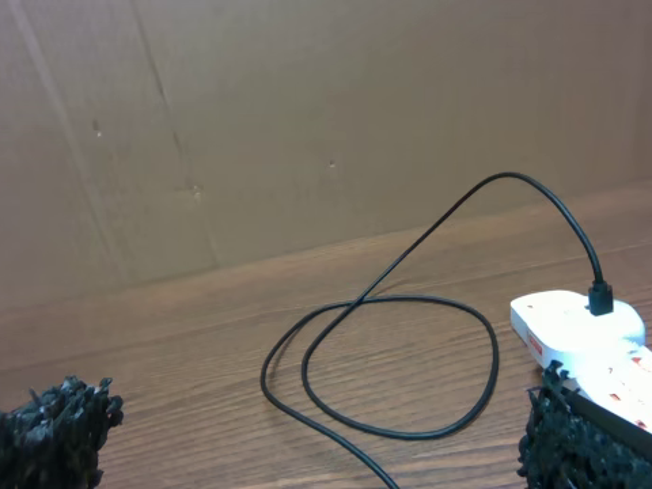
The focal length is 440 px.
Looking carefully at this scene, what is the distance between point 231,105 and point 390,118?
0.684ft

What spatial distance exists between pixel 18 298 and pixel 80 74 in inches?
14.08

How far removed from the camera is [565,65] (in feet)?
1.852

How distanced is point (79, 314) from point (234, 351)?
29.7cm

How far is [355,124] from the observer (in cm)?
58.4

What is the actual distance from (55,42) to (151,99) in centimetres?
12.9

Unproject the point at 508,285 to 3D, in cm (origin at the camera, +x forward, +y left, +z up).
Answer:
(45.1, -18.6, -4.2)

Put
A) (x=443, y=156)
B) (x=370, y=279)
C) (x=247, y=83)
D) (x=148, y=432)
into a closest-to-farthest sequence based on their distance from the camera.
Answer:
(x=148, y=432)
(x=370, y=279)
(x=247, y=83)
(x=443, y=156)

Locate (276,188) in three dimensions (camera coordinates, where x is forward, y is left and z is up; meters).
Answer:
(0.614, 0.069, 0.078)

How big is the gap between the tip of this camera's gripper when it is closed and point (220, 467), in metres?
0.272

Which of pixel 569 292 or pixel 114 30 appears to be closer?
pixel 569 292

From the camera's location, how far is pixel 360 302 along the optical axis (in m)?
0.483

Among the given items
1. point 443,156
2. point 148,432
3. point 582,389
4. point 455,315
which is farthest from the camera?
point 443,156

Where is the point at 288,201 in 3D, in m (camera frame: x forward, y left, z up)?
(0.622, 0.052, 0.060)

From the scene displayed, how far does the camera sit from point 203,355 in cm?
45.6

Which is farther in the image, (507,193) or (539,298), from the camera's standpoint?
(507,193)

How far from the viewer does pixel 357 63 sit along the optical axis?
55.5cm

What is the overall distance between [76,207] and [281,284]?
0.318 m

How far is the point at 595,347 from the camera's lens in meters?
0.284

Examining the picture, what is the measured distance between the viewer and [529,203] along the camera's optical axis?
62.3 cm

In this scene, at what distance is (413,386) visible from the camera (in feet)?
1.162

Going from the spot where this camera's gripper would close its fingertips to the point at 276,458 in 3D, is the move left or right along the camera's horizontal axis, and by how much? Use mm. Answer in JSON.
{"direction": "left", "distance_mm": 35}

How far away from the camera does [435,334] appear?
1.334ft

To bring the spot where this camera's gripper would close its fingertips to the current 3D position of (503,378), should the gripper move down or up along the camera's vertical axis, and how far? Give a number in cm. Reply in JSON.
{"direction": "down", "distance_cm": 6.9}

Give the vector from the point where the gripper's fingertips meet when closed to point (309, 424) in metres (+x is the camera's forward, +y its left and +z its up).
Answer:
(0.218, 0.011, -0.093)

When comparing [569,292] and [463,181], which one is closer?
[569,292]

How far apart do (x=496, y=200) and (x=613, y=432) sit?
1.946ft
